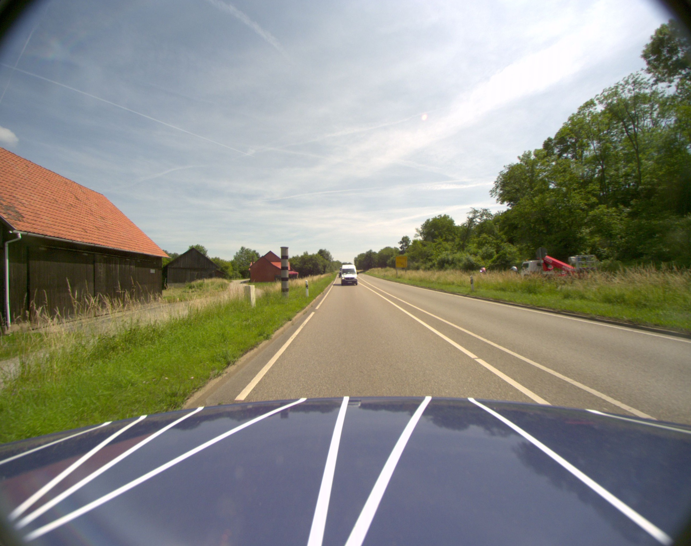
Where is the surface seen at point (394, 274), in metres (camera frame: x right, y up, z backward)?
(9.31, 0.31, -46.90)

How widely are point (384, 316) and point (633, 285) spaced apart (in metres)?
8.36

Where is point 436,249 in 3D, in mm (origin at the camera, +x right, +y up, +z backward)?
(24636, 7328, -66997)

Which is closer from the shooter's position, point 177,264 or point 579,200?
point 579,200

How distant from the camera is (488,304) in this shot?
37.7 feet

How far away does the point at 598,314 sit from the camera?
711 cm

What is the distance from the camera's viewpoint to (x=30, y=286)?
11476mm

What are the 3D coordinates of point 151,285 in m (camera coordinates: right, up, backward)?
(-17.70, -0.90, -21.91)

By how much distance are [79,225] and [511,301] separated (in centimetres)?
2468

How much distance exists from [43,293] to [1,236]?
3.06m

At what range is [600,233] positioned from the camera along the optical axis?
28319 millimetres

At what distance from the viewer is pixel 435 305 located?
11.5 meters

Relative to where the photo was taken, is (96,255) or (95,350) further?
(96,255)

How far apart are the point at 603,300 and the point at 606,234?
2841 centimetres

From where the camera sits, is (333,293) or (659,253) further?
(659,253)

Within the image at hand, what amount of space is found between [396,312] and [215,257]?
3093 inches

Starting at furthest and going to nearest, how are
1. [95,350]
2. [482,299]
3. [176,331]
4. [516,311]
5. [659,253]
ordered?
[659,253]
[482,299]
[516,311]
[176,331]
[95,350]

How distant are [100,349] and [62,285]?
1437 centimetres

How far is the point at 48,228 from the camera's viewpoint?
40.7 feet

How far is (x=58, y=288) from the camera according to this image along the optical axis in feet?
42.3

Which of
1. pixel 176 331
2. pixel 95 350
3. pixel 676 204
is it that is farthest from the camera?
pixel 676 204

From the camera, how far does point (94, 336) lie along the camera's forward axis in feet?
14.2

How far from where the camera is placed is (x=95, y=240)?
1531 cm
